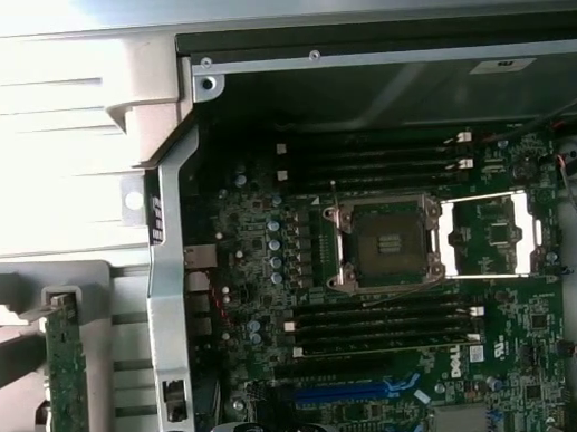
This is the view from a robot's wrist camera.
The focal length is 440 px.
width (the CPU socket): 8.2 centimetres
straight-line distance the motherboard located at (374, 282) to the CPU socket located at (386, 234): 4.0 centimetres
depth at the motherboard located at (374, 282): 35.2 centimetres
